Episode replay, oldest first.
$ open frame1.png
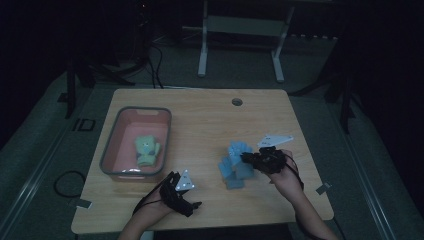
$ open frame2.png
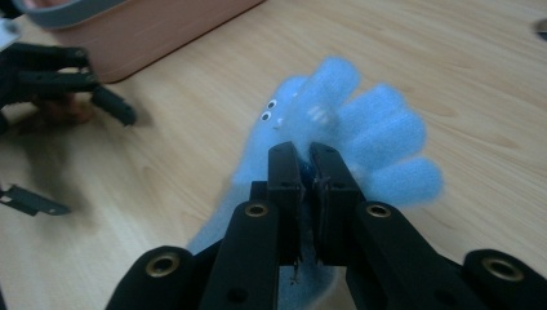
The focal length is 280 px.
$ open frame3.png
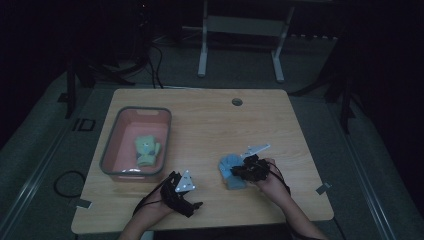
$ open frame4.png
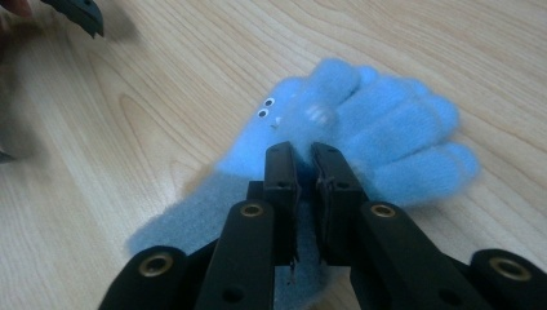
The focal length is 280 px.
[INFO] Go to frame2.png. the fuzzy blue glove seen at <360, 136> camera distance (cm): 10
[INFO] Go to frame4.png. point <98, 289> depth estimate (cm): 13
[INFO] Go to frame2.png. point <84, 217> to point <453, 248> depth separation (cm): 4
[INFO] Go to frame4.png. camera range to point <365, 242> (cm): 6
